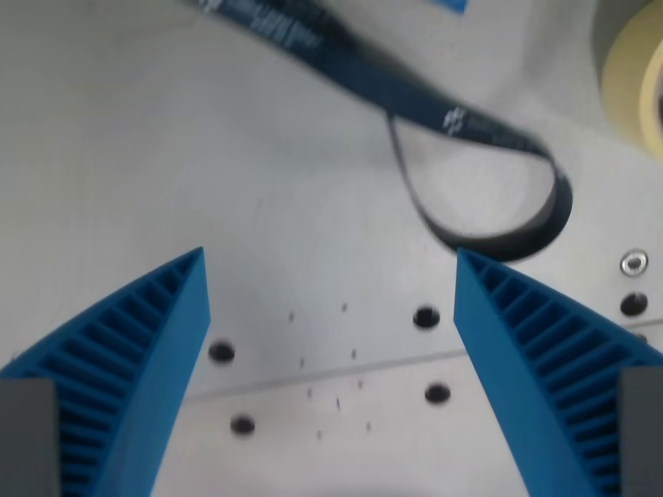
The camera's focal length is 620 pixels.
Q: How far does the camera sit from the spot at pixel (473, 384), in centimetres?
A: 43.9
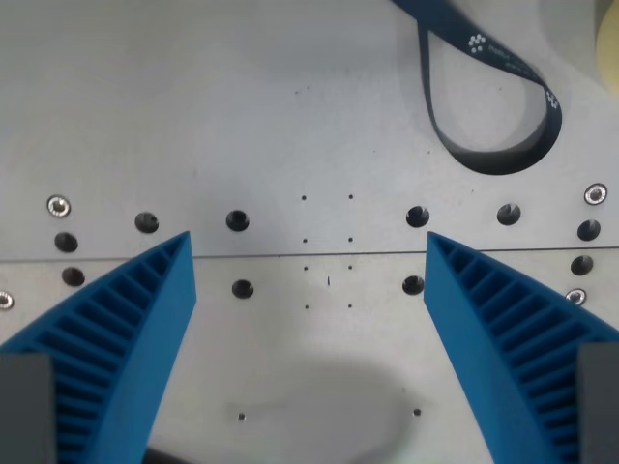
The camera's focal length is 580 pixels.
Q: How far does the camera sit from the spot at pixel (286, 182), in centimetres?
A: 44.3
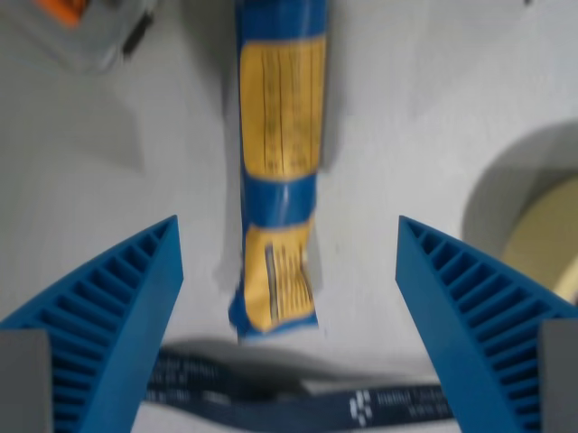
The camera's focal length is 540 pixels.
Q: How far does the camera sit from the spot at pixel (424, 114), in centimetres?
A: 23.6
